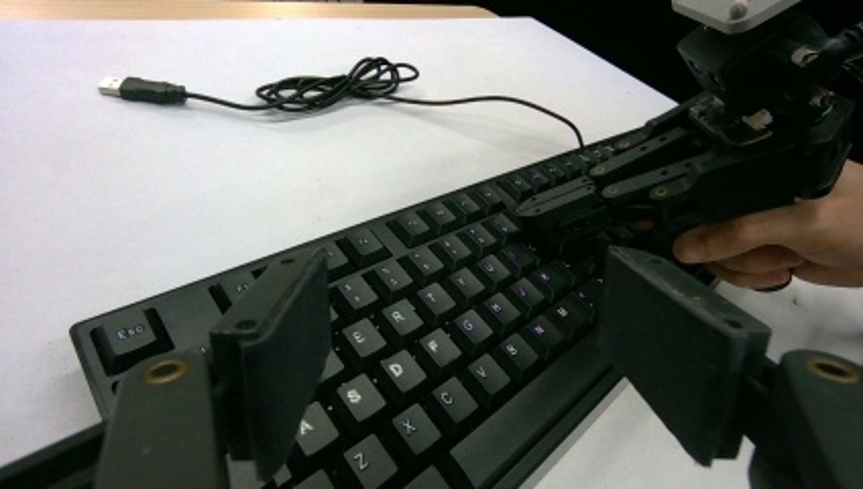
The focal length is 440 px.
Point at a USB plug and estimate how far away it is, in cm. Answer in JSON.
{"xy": [133, 88], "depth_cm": 26.1}
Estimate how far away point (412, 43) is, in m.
0.45
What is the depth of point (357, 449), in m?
0.14
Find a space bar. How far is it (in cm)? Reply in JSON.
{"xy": [487, 453], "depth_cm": 15.1}
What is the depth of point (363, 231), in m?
0.20
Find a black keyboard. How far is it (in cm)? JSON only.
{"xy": [469, 371], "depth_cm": 17.0}
